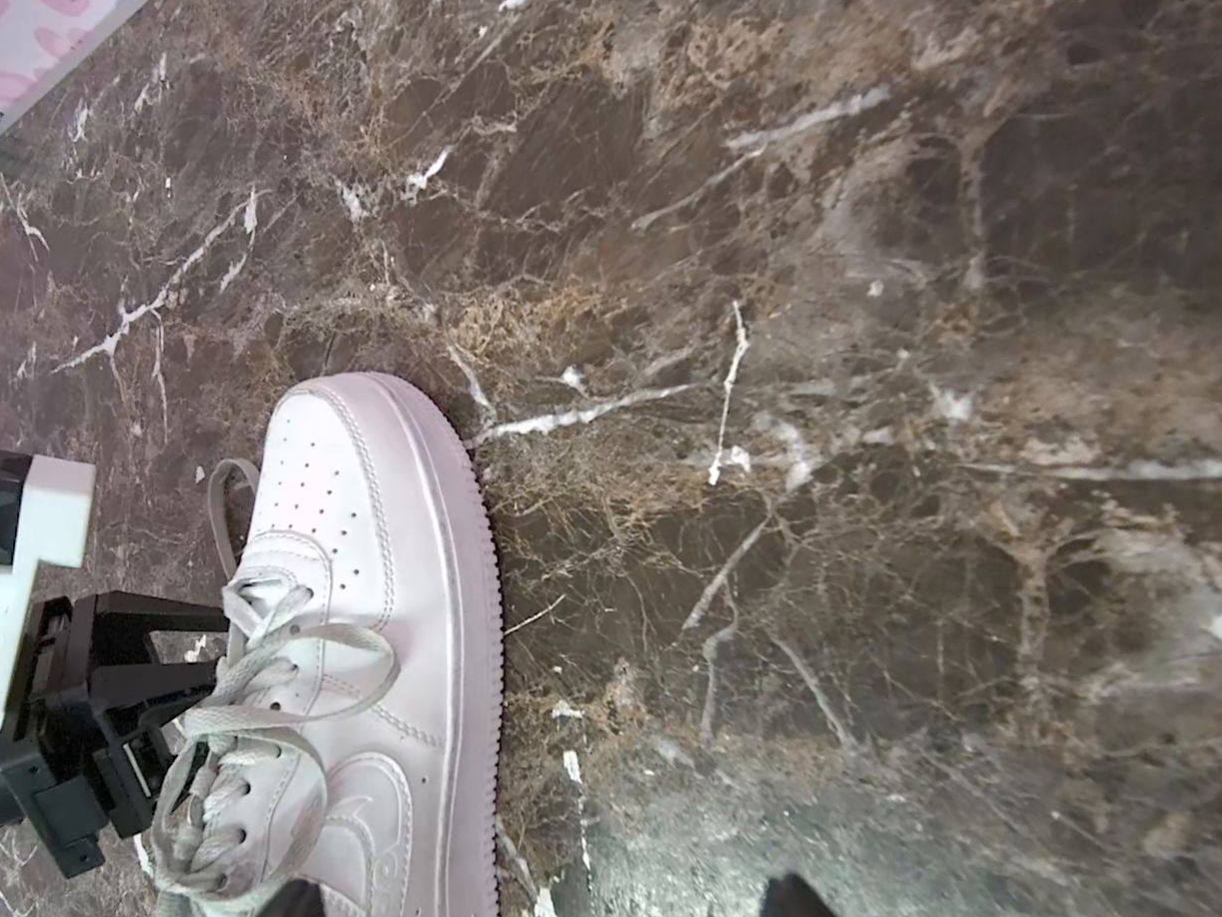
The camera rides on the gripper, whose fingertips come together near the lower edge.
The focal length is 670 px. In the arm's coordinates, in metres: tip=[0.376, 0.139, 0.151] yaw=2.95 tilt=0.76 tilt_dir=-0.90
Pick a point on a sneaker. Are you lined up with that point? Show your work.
Sneaker: at (339, 740)
Spot straight below the gripper: (797, 705)
Gap right in the picture: about -0.137 m
Gap up in the picture: about -0.016 m
Picture right, in the arm's axes = (cos(yaw), sin(yaw)) = (cos(2.95), sin(2.95)) = (-0.982, 0.190)
Picture up, in the arm's axes = (-sin(yaw), cos(yaw)) = (-0.190, -0.982)
Move = gap right * picture right + gap up * picture up = -0.137 * (-0.982, 0.190) + (-0.016) * (-0.190, -0.982) = (0.138, -0.010) m
New position = tip + move = (0.376, 0.139) + (0.138, -0.010) = (0.514, 0.129) m
Distance to move = sqrt(0.138^2 + (-0.010)^2) = 0.138 m
Lined up (within 0.02 m)? 0.138 >= 0.02, so no
